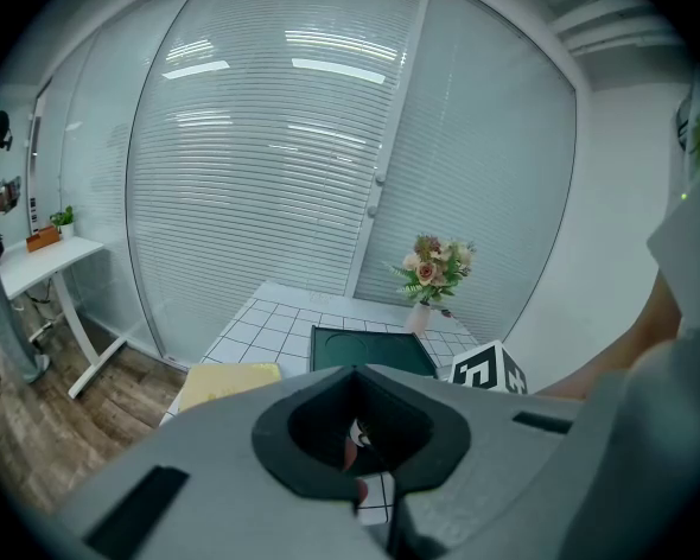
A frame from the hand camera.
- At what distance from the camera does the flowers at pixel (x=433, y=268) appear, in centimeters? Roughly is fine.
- Depth: 34 centimeters.
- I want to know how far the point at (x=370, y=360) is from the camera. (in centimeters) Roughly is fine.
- Somewhere near 32 centimeters.
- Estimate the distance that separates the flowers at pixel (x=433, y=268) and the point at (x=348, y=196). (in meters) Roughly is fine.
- They're about 0.38 meters apart.
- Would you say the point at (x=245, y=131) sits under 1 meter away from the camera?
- yes
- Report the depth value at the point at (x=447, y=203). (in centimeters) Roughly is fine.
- It's about 59 centimeters away.
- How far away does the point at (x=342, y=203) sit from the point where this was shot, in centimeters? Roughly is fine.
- It's about 57 centimeters away.
